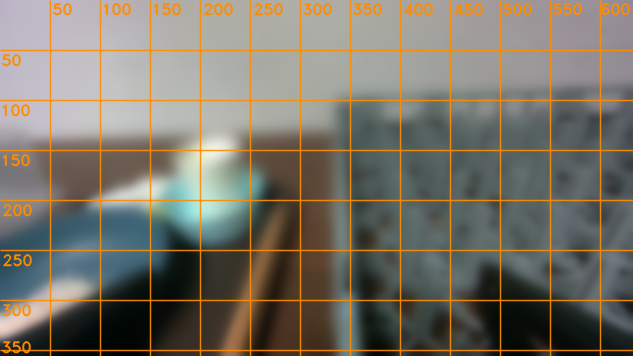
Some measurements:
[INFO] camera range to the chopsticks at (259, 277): 31.0 centimeters.
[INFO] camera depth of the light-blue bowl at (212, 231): 34.1 centimeters.
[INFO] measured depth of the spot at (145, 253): 33.3 centimeters.
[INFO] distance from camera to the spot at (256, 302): 28.5 centimeters.
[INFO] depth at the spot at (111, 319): 7.4 centimeters.
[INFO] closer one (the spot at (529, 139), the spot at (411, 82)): The spot at (529, 139).
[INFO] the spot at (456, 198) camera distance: 30.2 centimeters.
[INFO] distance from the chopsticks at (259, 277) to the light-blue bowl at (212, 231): 7.4 centimeters.
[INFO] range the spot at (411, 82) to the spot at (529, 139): 20.6 centimeters.
